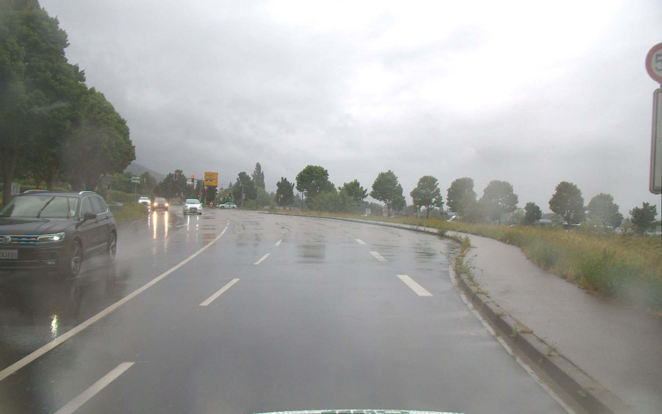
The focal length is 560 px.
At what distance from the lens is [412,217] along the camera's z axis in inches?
2057

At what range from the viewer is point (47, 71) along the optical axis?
105 feet

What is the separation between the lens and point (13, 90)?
2652 centimetres

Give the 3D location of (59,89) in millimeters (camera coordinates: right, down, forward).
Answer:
(-16156, -6325, 32468)

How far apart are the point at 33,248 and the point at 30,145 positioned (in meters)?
35.9

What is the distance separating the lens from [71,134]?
113ft

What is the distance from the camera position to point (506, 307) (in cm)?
778

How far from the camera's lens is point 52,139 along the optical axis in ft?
117

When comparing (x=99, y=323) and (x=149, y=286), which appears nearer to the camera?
(x=99, y=323)

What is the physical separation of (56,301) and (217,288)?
3.67 m

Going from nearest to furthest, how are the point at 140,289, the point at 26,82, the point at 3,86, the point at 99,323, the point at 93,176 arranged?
the point at 99,323, the point at 140,289, the point at 3,86, the point at 26,82, the point at 93,176

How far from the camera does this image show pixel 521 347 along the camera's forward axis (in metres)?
6.30

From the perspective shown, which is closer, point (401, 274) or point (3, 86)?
point (401, 274)

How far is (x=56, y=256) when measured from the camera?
10737mm

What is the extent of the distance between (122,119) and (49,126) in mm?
30337

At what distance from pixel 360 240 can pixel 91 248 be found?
42.5 ft

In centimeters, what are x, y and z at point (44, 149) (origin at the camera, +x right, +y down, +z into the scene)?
(-2009, -351, 3828)

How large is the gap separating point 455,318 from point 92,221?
7.41 m

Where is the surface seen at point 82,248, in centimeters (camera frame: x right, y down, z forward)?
(-507, 85, 1114)

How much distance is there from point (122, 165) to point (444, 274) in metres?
64.5

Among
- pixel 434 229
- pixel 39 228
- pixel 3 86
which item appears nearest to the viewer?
pixel 39 228

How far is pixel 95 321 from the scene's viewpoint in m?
7.04

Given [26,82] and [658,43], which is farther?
[26,82]
